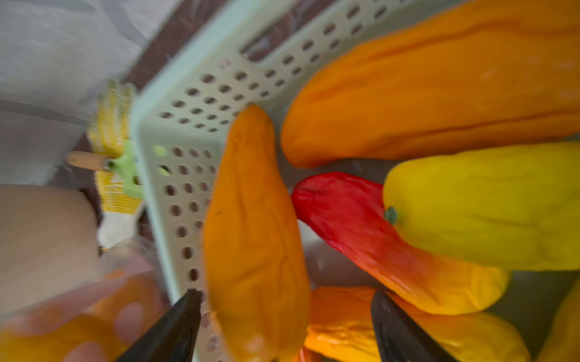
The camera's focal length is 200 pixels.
What is the distance that the fingertips are from the basket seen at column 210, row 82? Give it in centimeters.
13.0 cm
